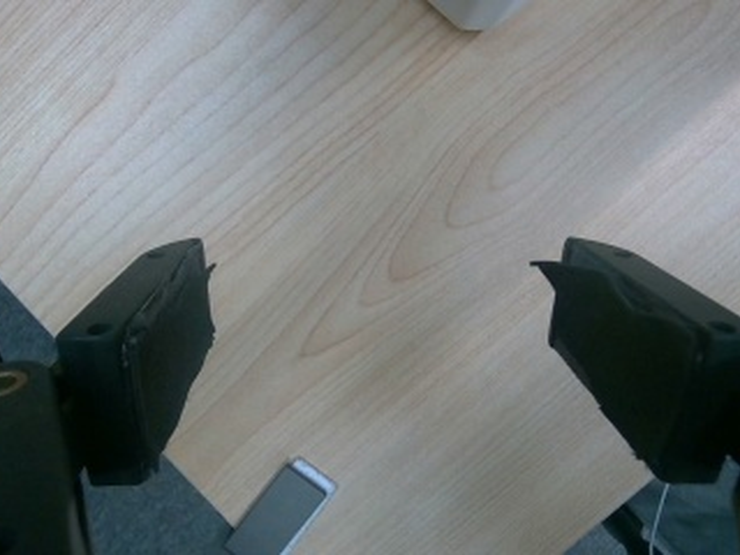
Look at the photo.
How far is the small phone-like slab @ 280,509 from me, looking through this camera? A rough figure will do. approximately 0.20 metres
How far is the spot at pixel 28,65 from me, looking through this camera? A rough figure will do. approximately 0.19 metres
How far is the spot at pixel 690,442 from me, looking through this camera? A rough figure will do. approximately 0.08 metres
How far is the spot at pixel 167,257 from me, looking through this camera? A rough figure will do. approximately 0.09 metres
